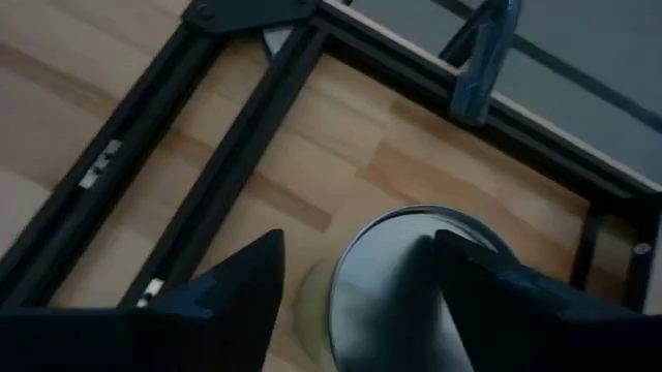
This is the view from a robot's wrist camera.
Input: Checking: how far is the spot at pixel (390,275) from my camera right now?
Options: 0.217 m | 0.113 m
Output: 0.113 m
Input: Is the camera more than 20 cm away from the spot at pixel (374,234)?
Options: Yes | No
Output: No
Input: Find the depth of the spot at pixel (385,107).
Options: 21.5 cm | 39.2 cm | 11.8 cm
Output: 21.5 cm
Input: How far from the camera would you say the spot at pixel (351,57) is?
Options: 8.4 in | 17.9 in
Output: 8.4 in
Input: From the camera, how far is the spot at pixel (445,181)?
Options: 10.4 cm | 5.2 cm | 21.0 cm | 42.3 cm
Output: 21.0 cm
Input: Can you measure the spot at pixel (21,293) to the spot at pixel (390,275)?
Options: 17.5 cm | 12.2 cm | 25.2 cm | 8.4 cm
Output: 17.5 cm
